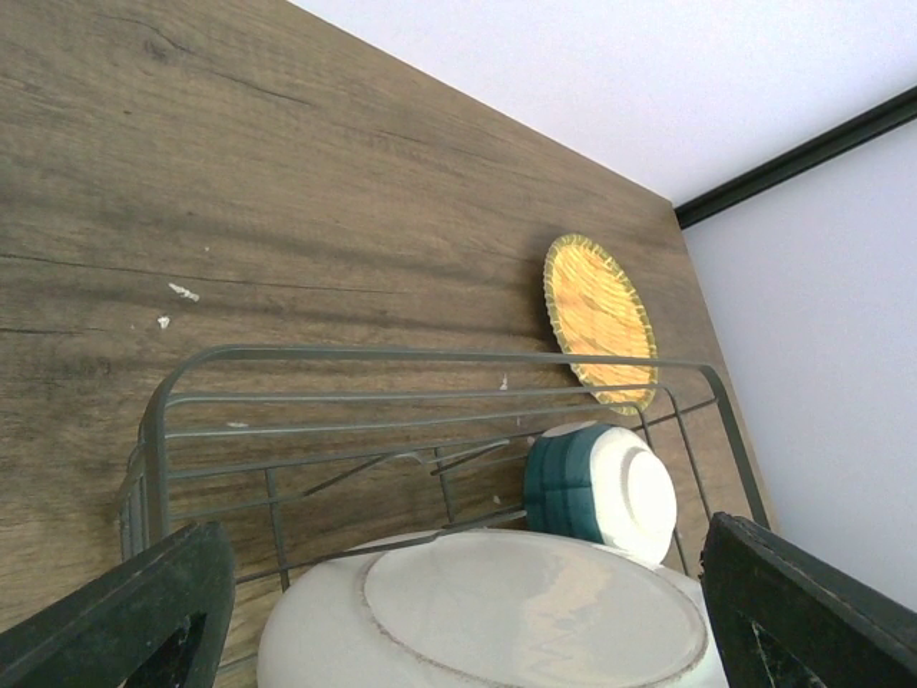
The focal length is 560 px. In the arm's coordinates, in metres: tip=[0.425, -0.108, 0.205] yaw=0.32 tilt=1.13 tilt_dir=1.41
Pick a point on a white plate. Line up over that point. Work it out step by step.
White plate: pixel (482, 608)
Spot straight below the gripper: (126, 610)
Error right in the image ≈ 0.089 m
Error up in the image ≈ 0.000 m
Image right, in the arm's axes = (cos(yaw), sin(yaw)) = (cos(0.32), sin(0.32)) = (0.949, 0.315)
Image up, in the arm's axes = (-sin(yaw), cos(yaw)) = (-0.315, 0.949)
Move = error right × image right + error up × image up = 0.089 × (0.949, 0.315) + 0.000 × (-0.315, 0.949) = (0.084, 0.028) m
Goal = tip + move = (0.425, -0.108) + (0.084, 0.028) = (0.509, -0.080) m
Length of the move = √(0.084² + 0.028²) = 0.089 m
Lined up before moving (within 0.02 m)? 0.089 ≥ 0.02, so no
